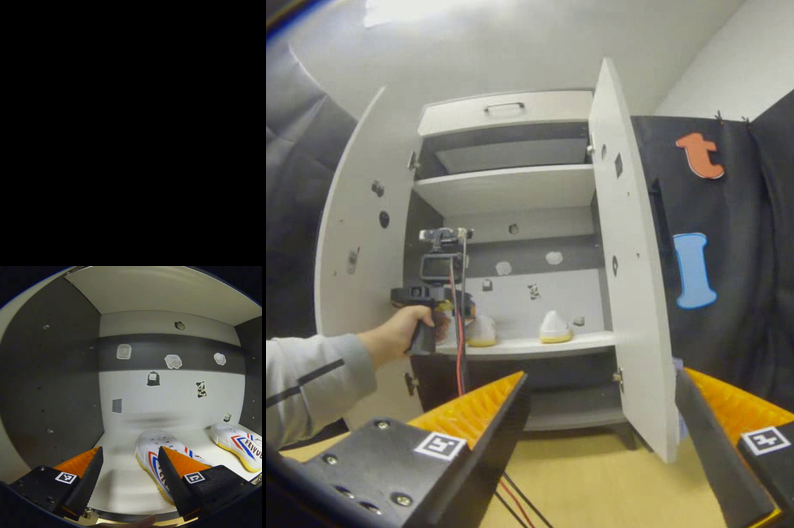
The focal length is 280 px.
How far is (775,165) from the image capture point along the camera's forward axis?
774mm

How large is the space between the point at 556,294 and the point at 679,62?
211.3 centimetres

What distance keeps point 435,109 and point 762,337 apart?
5.002 ft

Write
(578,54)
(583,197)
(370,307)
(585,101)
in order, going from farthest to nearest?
(578,54) > (583,197) > (585,101) > (370,307)

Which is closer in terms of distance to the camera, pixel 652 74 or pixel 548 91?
pixel 548 91

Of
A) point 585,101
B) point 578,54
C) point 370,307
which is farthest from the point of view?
point 578,54

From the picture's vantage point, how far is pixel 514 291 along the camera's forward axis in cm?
90.8

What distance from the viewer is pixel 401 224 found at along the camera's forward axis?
2.131ft

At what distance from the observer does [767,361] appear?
0.750 meters

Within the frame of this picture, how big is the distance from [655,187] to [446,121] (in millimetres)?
789

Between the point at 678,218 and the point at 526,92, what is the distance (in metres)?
0.738

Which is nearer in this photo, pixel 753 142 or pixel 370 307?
pixel 370 307

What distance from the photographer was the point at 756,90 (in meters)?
0.789

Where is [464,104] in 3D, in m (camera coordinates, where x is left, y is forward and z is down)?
(0.244, 0.725, -0.558)

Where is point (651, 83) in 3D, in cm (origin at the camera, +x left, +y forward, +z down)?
(-85.8, 161.4, -167.0)

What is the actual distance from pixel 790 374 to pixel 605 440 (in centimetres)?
84.1

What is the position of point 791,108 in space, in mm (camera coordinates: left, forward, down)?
(-1054, 587, -796)

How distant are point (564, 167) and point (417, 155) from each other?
0.434 meters

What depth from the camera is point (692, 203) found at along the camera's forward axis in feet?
2.969

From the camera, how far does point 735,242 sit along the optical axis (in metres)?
0.842

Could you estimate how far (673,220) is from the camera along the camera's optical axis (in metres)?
0.894

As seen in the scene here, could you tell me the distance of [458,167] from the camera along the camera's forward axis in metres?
0.917

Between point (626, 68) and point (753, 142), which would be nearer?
point (753, 142)
